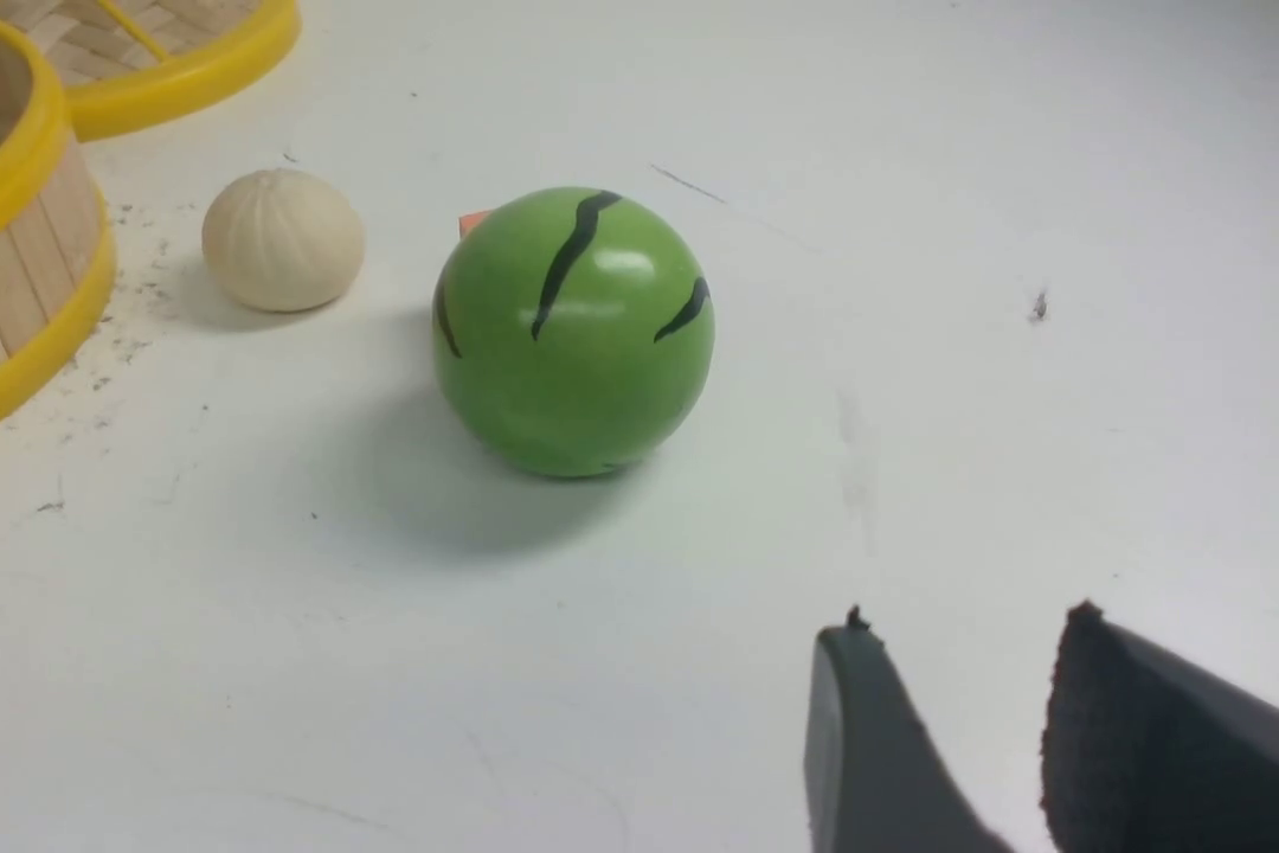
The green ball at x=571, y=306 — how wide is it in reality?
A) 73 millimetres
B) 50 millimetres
A)
